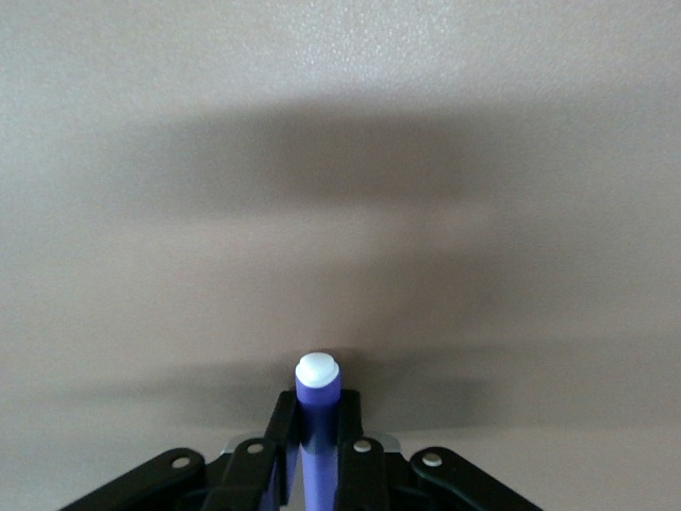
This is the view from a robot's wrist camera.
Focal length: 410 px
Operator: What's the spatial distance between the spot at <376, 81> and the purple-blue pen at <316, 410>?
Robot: 10.6 cm
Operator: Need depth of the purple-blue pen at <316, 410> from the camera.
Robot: 14.1 cm
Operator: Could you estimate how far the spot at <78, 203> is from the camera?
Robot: 13.4 cm
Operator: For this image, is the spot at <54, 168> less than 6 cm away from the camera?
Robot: no
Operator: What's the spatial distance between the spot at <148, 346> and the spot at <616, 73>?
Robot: 17.3 cm
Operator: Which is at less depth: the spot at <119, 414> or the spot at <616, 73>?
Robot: the spot at <616, 73>
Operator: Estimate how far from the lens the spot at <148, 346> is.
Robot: 15.4 cm
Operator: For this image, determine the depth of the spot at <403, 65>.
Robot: 11.1 cm
